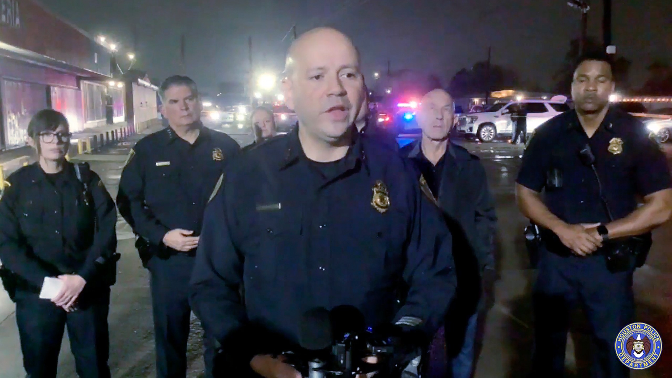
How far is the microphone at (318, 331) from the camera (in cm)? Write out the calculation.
Opposite edges: (316, 307), (316, 350)
Physical span parallel to the image plane ≈ 11.1 cm
Span in pixels = 350 - 307 = 43 px
Focal length ≈ 570 px
Depth = focal length · physical span / span in pixels = 570 · 11.1 / 43 = 147.1 cm
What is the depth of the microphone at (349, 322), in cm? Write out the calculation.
Opposite edges: (341, 305), (340, 339)
Physical span parallel to the image plane ≈ 10.4 cm
Span in pixels = √((341 - 340)² + (339 - 305)²) = 34 px
Depth = focal length · physical span / span in pixels = 570 · 10.4 / 34 = 174.4 cm
